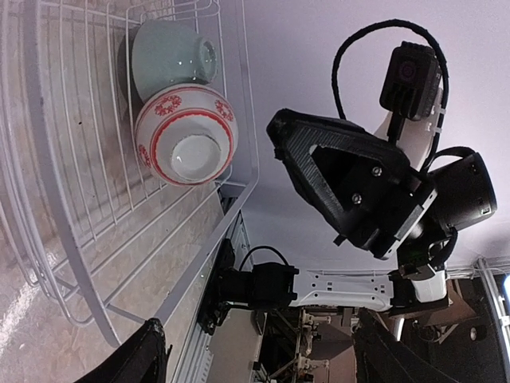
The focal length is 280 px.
I want a half-size crop that includes the part of the rack at <76, 171>. Which half do I discard, right or left?
Answer:
right
Which side of centre would the rack at <76, 171> appear on in a copy of this photo wrongly mirrored left-to-right twice, left or right?
Answer:
left
